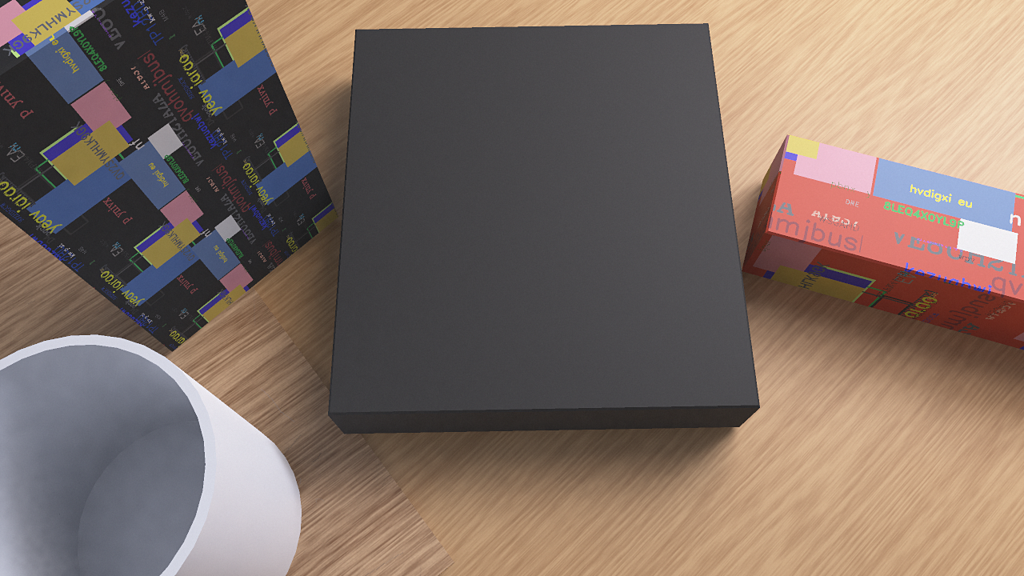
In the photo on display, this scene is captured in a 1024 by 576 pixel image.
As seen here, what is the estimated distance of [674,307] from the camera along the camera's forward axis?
0.308m

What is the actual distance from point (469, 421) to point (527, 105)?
0.435ft

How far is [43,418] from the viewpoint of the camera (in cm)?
26.5

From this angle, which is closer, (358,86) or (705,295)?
(705,295)

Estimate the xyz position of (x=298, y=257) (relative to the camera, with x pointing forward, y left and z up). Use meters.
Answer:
(0.353, 0.091, 0.013)

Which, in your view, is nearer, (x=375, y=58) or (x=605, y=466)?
(x=605, y=466)

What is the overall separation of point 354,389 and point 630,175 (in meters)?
0.136

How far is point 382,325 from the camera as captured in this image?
0.306m

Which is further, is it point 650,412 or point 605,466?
point 605,466

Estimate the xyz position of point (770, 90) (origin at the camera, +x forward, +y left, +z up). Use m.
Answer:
(0.384, -0.120, 0.092)

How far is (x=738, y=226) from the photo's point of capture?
1.171ft

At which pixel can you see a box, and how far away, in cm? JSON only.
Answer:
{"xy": [538, 234], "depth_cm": 32.0}

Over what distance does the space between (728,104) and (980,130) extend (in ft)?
0.373

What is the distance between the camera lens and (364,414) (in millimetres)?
294

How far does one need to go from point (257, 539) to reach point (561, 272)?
0.141 meters

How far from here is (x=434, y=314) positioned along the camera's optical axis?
1.009ft

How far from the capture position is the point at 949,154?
37.0 centimetres

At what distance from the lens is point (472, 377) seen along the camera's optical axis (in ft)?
0.978
